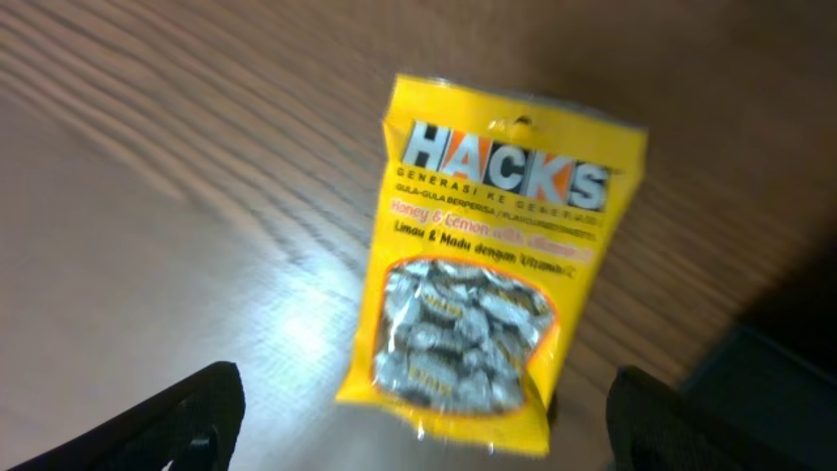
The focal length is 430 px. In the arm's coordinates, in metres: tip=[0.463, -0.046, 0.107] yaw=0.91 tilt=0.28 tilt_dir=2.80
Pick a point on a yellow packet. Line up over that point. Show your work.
Yellow packet: pixel (513, 175)
Where the gripper would land: (437, 278)
Offset right in the image: about 0.030 m
Offset up in the image: about 0.043 m
Image right, in the arm's axes = (cos(yaw), sin(yaw)) = (cos(0.91), sin(0.91)) = (0.614, 0.790)
Image up, in the arm's axes = (-sin(yaw), cos(yaw)) = (-0.790, 0.614)
Move = offset right * image right + offset up * image up = 0.030 * (0.614, 0.790) + 0.043 * (-0.790, 0.614) = (-0.016, 0.050) m
Goal = tip + move = (0.463, -0.046) + (-0.016, 0.050) = (0.447, 0.004) m
Distance to move = sqrt((-0.016)^2 + 0.050^2) = 0.052 m
Lined up already (within 0.02 m)? 0.052 >= 0.02, so no
